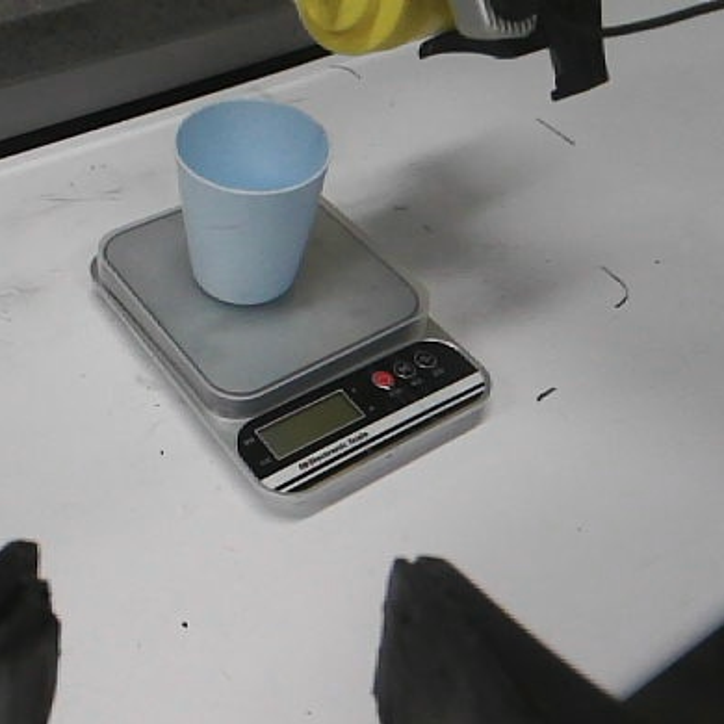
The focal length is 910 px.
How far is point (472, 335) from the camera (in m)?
0.53
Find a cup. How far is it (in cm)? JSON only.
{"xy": [253, 156], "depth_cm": 46.6}
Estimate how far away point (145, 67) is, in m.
0.64
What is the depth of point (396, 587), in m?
0.12
